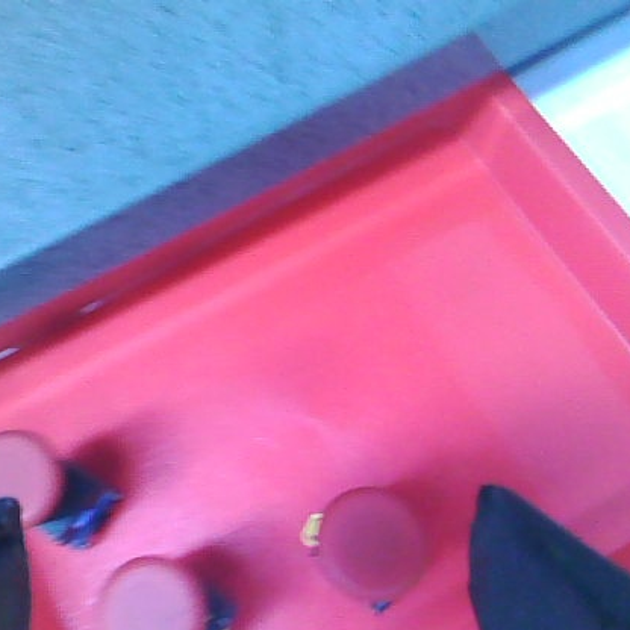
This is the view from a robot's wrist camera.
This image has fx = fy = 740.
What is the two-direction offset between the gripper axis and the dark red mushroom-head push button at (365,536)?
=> The in-plane displacement from the gripper axis to the dark red mushroom-head push button at (365,536) amounts to 0.037 metres to the right and 0.078 metres down.
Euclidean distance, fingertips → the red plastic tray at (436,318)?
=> Approximately 0.258 metres.
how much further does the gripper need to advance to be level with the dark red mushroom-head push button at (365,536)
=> The dark red mushroom-head push button at (365,536): 0.115 metres.
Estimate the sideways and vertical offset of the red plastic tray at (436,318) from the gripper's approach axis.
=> To line the gripper up with the red plastic tray at (436,318) in its own frame, it should move 0.086 metres to the right and 0.042 metres down.
